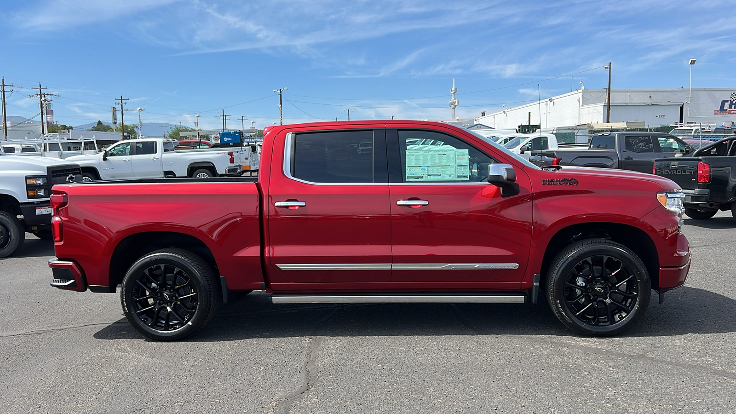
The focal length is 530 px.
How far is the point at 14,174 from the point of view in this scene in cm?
825

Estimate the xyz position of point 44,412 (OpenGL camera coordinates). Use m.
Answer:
(-2.07, -1.32, -3.38)

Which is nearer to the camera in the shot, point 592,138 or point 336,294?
point 336,294

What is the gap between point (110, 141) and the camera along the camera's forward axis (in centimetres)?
3834

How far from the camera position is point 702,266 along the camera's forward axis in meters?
6.82

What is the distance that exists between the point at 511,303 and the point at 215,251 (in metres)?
2.58

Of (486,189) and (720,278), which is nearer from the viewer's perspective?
(486,189)

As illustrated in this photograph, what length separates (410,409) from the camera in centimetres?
329

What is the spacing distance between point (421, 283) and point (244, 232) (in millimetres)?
1538

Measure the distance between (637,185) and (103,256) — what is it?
455 cm

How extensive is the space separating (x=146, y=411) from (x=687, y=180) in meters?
9.85

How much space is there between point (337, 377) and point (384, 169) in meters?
1.72

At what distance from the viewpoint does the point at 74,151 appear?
29.8 meters

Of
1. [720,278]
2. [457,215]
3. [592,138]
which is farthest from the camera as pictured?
[592,138]

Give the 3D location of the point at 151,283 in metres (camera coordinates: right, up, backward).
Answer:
(-1.87, -0.66, -4.54)

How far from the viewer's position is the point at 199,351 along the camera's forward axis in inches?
171

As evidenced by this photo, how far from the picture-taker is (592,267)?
435 cm

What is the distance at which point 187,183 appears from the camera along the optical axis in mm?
4492

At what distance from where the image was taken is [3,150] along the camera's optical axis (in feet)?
107

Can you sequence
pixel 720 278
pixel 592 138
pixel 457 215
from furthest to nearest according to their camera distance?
pixel 592 138
pixel 720 278
pixel 457 215

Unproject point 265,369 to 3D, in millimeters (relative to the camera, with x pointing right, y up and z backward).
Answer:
(-768, -1217, -3949)

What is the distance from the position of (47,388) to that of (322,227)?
228 centimetres

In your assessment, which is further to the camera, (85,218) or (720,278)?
(720,278)
